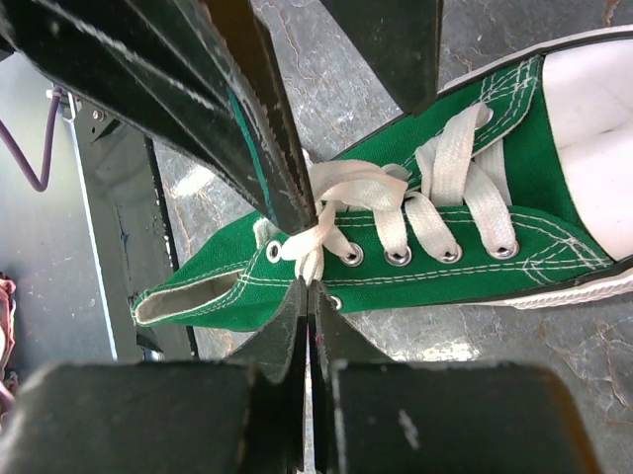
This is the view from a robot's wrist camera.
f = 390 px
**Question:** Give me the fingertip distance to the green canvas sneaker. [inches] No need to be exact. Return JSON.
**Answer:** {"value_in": 3}

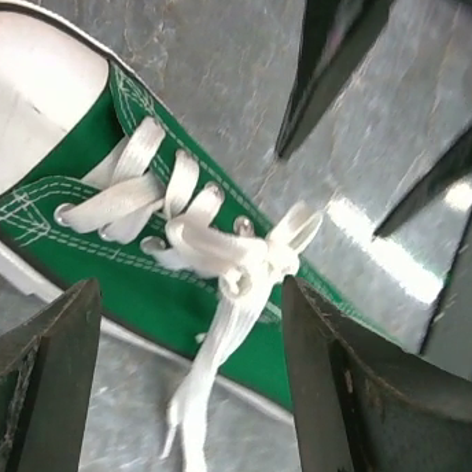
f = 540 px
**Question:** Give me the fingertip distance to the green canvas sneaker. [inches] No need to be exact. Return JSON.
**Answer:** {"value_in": 3}

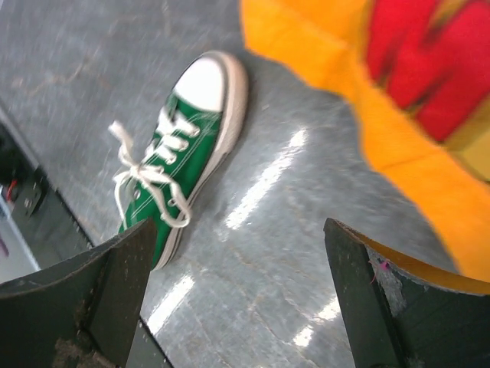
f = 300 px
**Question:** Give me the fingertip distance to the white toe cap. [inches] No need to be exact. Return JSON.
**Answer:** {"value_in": 8}

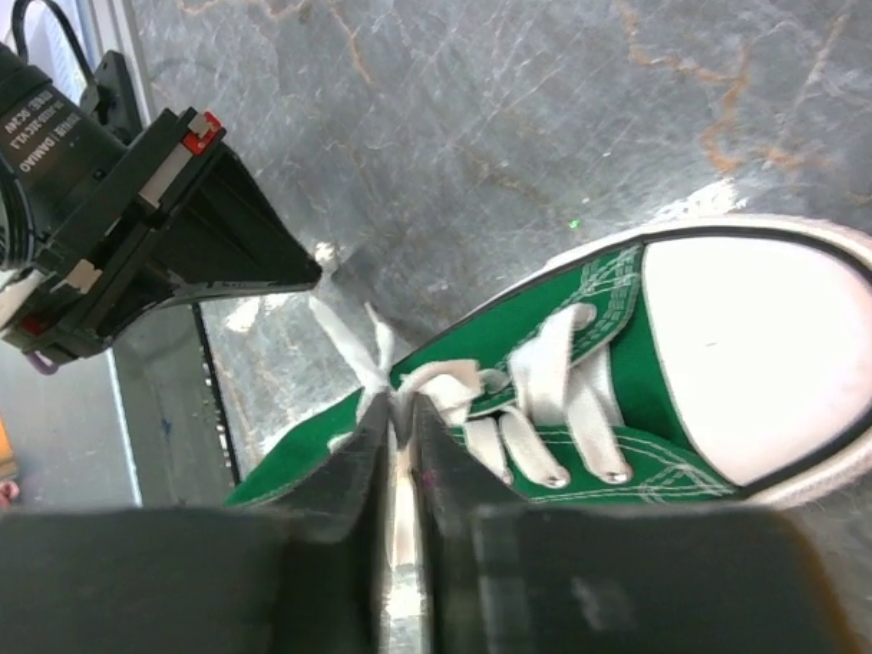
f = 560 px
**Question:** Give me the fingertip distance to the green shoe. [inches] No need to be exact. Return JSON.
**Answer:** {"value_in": 3}

